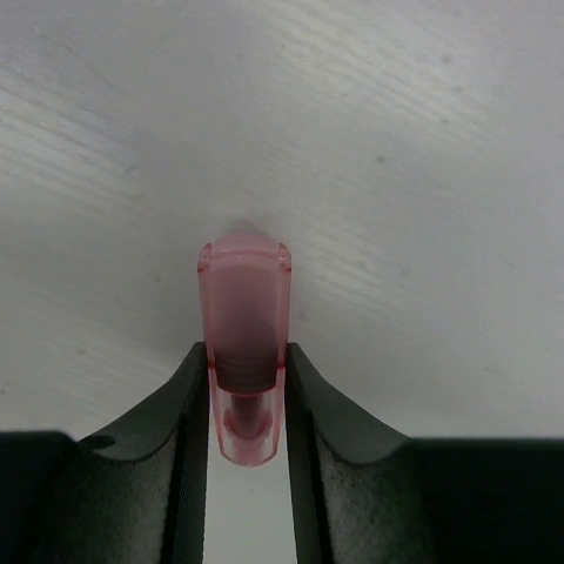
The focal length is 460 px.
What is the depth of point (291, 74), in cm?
12.0
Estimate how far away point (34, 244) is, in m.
0.14
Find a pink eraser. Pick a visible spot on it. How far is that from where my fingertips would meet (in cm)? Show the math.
Where the fingertips would meet: pixel (249, 345), depth ≈ 14.9 cm
Pink eraser: pixel (246, 267), depth ≈ 12.6 cm
Forward = object depth - fingertip depth = 12.6 - 14.9 = -2.3 cm
Right of the fingertips ≈ -0.1 cm
Down from the fingertips ≈ -2.4 cm
Total distance = √(forward² + right² + down²) = √((-2.3)² + (-0.1)² + (-2.4)²) = 3.3 cm
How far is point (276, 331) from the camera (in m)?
0.14
